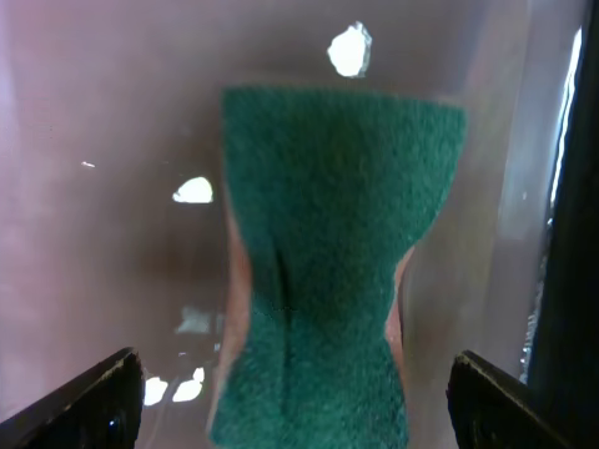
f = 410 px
> camera to the surface at (287, 115) distance pls
Report lengths in cm. Tell me briefly.
Somewhere near 8.3 centimeters.
> The surface at (362, 232) and the surface at (532, 64): distance in cm? Tell me briefly.
roughly 7.1 centimeters
> depth of the green sponge near (336, 212)
Report lengths in cm. Tell me briefly.
Approximately 8.7 centimeters.
> Of the surface at (362, 232) and the surface at (532, 64), which has the smaller depth? Tell me briefly.
I'd say the surface at (362, 232).
